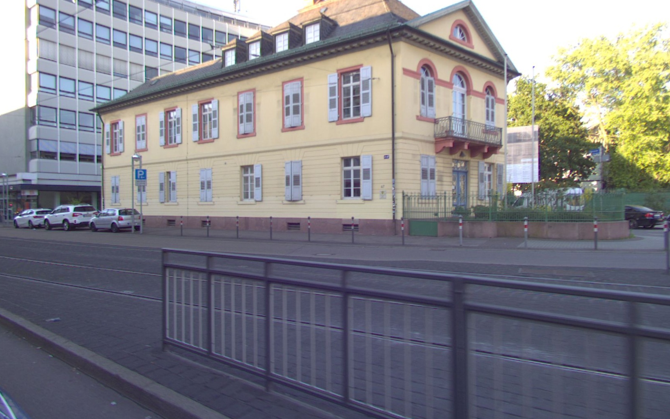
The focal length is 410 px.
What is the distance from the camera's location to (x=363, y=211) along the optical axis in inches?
753

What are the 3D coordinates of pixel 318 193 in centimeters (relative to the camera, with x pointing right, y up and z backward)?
(-85, 80, -2053)

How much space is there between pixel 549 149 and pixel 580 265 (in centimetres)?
5220

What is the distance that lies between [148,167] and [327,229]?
15788 mm

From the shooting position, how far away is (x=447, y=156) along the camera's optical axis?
20237mm

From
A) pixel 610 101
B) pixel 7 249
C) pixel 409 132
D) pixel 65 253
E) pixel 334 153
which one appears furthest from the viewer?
pixel 610 101

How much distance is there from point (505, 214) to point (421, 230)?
352 cm

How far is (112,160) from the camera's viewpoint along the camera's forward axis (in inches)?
1225

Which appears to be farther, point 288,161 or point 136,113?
point 136,113

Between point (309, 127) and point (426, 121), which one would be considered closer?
point (426, 121)

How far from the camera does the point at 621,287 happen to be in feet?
21.8

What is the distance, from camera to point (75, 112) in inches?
1648

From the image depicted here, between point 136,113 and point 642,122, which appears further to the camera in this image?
point 642,122

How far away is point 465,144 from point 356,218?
250 inches

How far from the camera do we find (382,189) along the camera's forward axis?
1862cm

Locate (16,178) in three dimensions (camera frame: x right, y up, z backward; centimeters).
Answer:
(-3316, 316, -4179)

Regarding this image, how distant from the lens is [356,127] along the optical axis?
1927 cm

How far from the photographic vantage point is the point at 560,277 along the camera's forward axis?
296 inches

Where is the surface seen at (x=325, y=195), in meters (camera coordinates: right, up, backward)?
(-0.47, 0.68, -20.33)

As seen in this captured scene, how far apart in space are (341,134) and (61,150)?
116 feet

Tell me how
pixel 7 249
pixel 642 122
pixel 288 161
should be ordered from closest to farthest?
pixel 7 249 → pixel 288 161 → pixel 642 122

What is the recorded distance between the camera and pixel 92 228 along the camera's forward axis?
25421 millimetres

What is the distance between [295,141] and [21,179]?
3117 centimetres
